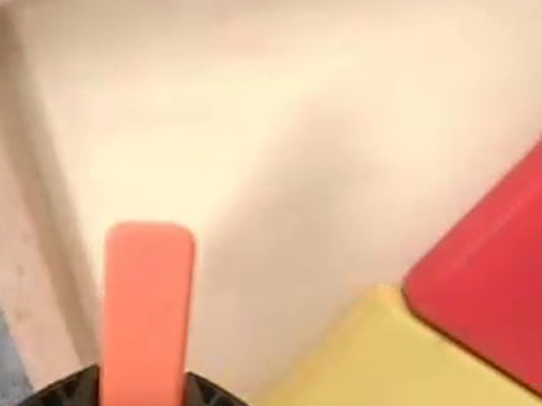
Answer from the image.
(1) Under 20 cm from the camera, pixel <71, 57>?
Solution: yes
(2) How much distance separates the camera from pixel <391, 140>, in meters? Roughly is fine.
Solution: That's 0.12 m.
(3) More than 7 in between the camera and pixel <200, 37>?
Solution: no
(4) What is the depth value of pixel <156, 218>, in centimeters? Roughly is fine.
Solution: Its depth is about 13 cm.
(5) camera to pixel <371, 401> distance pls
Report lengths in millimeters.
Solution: It's about 137 mm away.
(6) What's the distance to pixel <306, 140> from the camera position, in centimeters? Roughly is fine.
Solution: Looks like 12 cm.
